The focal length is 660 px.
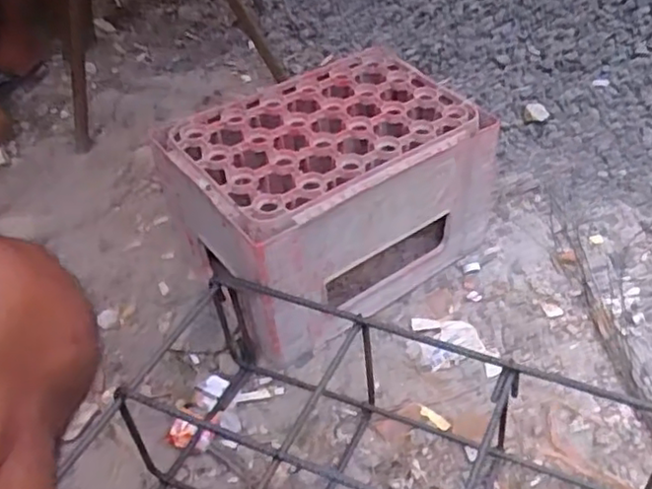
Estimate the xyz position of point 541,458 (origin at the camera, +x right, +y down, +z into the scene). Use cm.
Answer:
(28.2, 28.2, 84.5)

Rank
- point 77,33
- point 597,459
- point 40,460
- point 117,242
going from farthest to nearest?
point 77,33 > point 117,242 > point 597,459 > point 40,460

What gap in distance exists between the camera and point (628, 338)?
95.6cm

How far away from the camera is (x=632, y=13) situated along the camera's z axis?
154.4cm

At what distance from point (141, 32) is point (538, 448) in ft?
4.917

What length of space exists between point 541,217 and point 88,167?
90.0 centimetres

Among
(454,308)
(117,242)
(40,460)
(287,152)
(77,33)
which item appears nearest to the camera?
(40,460)

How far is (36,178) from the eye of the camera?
1.393 metres

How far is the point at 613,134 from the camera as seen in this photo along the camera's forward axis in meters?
1.346

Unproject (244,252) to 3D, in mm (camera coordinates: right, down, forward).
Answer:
(-103, 10, 870)

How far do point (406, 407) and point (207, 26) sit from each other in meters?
1.276

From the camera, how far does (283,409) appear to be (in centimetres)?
94.6

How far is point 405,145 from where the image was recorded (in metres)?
0.933

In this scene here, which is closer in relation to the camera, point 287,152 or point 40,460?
point 40,460

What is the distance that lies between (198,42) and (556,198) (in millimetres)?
1014

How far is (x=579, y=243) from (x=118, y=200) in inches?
33.61

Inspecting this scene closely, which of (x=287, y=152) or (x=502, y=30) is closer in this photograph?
(x=287, y=152)

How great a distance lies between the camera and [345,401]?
3.032ft

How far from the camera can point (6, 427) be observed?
0.349 metres

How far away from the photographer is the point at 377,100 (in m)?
1.023

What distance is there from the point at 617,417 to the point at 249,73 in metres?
1.173

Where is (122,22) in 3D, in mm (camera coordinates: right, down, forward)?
(-540, -600, 1861)
